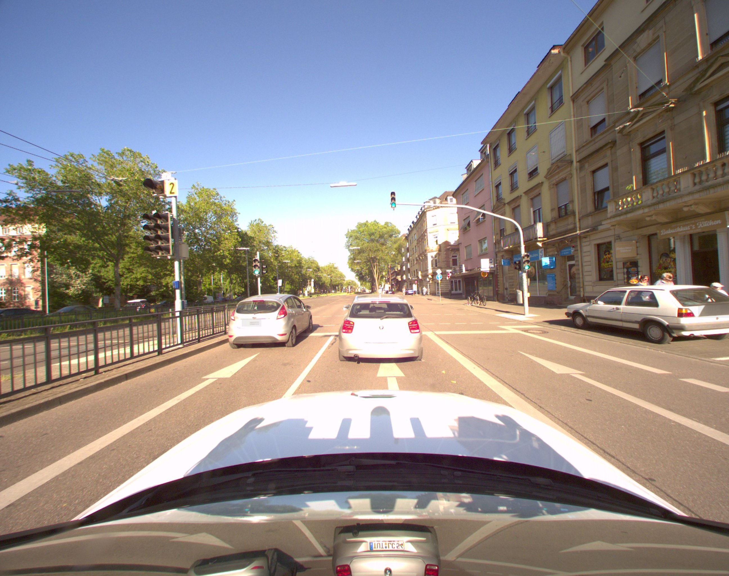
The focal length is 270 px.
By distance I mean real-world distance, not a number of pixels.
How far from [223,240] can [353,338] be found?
141 ft

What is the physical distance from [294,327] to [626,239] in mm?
14305

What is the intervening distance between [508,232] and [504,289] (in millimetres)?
4889

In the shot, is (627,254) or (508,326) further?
(627,254)

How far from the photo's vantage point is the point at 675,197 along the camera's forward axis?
8957 millimetres

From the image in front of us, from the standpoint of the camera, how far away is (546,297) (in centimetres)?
1772

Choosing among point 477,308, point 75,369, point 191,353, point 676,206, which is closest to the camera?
point 75,369

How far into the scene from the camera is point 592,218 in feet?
45.1

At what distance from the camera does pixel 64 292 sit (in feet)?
126

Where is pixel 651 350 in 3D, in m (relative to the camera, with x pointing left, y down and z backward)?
(-6.46, 1.45, -6.25)

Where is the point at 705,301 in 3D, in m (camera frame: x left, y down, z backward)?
(-7.93, 0.35, -6.44)

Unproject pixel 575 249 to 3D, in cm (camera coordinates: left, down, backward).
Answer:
(-1147, -202, -1522)

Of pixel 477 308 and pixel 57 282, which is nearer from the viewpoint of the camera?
pixel 477 308

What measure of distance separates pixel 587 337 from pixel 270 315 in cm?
886

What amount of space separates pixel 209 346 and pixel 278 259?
6433 cm

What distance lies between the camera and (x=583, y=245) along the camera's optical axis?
14.4m

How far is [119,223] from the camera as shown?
95.5 feet

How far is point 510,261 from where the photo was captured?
2167 cm

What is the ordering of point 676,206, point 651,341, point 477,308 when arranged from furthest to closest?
point 477,308 > point 676,206 > point 651,341

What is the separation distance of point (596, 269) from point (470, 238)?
662 inches

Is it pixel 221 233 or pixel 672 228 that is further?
pixel 221 233

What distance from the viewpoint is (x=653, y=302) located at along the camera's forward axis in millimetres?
7076

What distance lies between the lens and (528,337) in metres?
8.19
